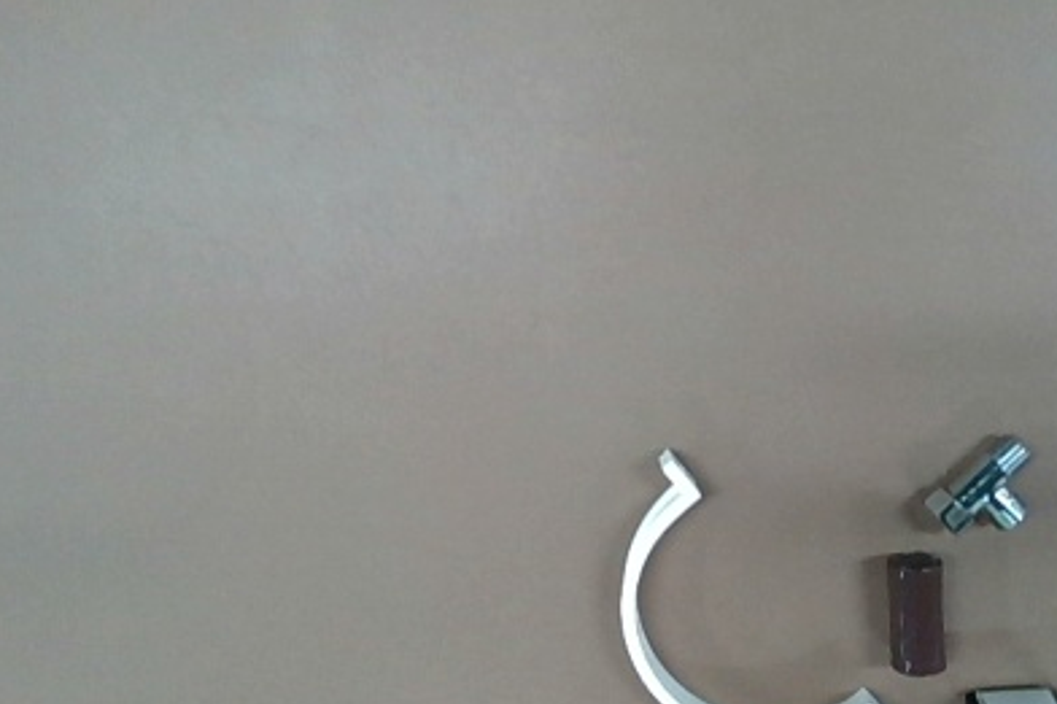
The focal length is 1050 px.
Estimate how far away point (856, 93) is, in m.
0.540
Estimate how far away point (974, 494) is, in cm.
55.1
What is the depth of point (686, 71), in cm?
54.3
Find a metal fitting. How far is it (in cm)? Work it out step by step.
Position in the image: (977, 494)
Edges: (968, 465), (1015, 525)
Apparent size = √((1015 - 968)² + (525 - 465)²) = 76 px
True size ≈ 4.0 cm
Distance = focal length × true size / apparent size = 1050 × 4.0 / 76 = 55.3 cm
